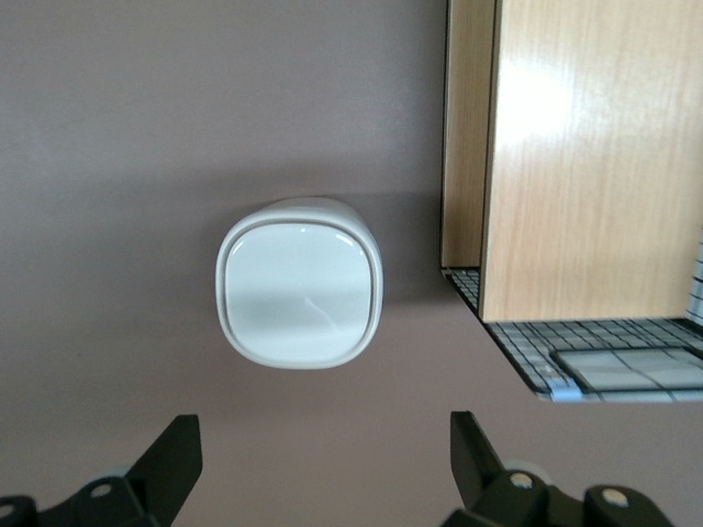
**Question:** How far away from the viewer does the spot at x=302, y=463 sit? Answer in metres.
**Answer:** ~0.543 metres

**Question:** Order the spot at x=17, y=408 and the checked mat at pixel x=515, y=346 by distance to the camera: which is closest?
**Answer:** the checked mat at pixel x=515, y=346

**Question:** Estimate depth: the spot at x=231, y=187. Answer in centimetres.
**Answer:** ~44.8 centimetres

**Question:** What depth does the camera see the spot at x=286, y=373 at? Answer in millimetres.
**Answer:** ~509 millimetres

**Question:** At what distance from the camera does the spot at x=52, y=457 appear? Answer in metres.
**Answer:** ~0.532 metres

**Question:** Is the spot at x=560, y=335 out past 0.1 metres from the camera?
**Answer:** yep

